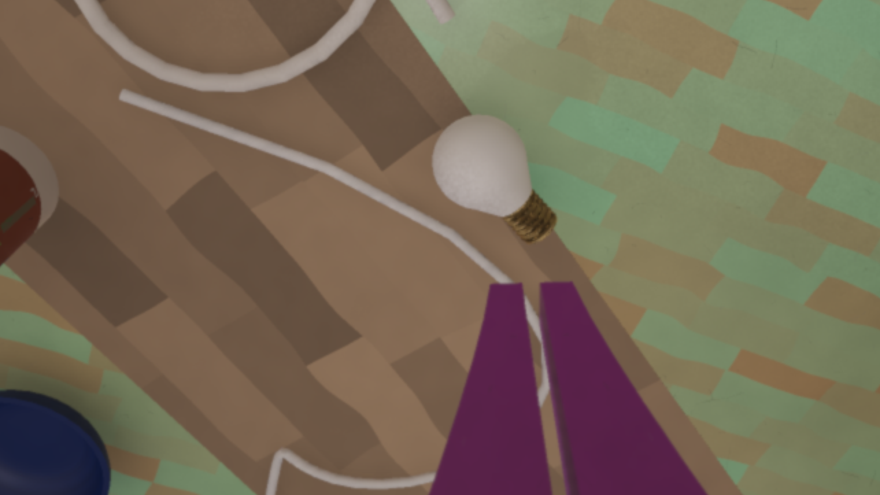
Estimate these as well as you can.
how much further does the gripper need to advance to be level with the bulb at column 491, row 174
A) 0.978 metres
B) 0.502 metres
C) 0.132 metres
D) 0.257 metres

C

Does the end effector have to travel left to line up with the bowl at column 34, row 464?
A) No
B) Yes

B

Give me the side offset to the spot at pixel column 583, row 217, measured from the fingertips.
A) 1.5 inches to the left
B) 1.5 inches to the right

B

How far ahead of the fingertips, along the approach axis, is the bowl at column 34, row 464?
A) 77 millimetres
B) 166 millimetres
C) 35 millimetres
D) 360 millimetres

B

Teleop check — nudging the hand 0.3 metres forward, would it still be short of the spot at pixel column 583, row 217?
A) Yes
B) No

B

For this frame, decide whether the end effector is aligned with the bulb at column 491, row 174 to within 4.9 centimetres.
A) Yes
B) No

A

